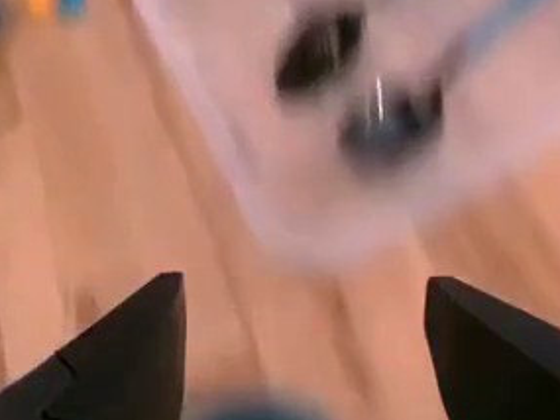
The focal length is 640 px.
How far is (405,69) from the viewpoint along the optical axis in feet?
1.130

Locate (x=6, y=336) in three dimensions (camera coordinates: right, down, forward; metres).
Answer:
(-0.147, 0.068, 0.339)

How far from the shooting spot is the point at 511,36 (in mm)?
337

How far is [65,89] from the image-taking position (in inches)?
15.64

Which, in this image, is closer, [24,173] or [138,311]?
[138,311]

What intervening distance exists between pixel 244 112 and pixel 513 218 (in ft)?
0.503

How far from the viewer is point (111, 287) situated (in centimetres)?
33.6

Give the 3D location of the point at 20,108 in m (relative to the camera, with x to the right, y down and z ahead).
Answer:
(-0.166, -0.065, 0.400)

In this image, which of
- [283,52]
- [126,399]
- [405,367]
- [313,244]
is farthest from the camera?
[283,52]

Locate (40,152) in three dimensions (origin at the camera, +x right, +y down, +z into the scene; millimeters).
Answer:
(-146, -36, 383)

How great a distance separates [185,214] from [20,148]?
0.411 ft

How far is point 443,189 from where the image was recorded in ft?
1.029

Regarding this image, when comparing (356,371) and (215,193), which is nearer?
(356,371)

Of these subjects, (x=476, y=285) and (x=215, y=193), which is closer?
(x=476, y=285)

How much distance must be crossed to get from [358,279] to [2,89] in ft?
0.877

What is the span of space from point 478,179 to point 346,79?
0.091 meters

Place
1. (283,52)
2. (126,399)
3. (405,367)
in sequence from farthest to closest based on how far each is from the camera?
(283,52) → (405,367) → (126,399)

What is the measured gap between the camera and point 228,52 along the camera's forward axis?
37.8 centimetres

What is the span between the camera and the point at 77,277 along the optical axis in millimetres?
343

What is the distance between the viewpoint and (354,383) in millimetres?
289

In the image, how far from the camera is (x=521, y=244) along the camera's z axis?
29.5 cm

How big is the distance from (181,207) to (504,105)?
6.91 inches

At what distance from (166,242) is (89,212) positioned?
53 mm
